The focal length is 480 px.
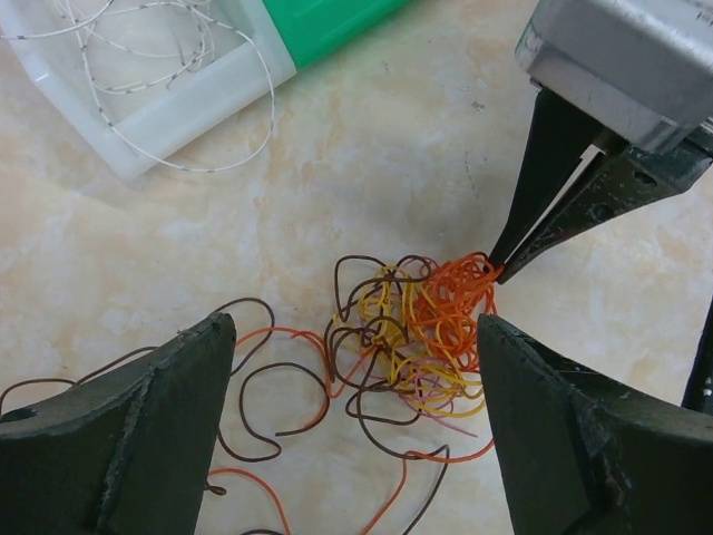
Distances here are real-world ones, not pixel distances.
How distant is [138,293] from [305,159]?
0.428 ft

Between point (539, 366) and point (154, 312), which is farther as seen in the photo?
point (154, 312)

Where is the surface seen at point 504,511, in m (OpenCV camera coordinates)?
(0.079, 0.131, 0.258)

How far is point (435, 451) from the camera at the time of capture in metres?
0.27

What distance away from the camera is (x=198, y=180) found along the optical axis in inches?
11.88

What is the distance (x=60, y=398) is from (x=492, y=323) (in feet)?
0.34

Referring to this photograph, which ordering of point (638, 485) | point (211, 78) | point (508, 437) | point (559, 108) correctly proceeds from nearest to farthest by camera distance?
point (638, 485), point (508, 437), point (559, 108), point (211, 78)

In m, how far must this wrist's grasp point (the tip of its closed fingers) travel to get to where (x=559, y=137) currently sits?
0.10

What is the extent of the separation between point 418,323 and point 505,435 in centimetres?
13.6

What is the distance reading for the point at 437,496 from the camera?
261 millimetres

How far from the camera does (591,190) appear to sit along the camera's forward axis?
17.6cm

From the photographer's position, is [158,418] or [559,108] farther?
[559,108]

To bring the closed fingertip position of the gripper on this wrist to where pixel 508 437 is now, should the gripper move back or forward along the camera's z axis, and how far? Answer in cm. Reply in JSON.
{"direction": "back", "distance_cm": 2.9}

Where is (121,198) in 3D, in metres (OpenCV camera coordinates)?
(-0.148, -0.043, 0.302)

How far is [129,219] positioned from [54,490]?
0.27m

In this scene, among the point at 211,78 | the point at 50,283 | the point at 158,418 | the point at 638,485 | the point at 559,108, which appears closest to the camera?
the point at 638,485

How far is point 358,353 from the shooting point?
0.908 feet

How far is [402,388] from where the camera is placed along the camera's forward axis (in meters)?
0.27

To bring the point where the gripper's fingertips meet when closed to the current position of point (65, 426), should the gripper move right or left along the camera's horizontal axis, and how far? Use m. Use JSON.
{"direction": "left", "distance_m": 0.041}

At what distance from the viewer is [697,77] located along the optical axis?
9.3 cm

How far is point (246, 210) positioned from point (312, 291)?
6.6 centimetres

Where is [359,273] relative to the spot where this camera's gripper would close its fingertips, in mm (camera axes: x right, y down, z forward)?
(2, -16, 137)

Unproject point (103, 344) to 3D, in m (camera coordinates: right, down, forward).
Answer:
(-0.151, 0.046, 0.284)

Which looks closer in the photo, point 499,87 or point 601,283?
point 601,283

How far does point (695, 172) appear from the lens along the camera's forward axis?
5.54 inches

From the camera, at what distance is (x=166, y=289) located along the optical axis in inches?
11.39

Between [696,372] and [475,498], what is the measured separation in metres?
0.14
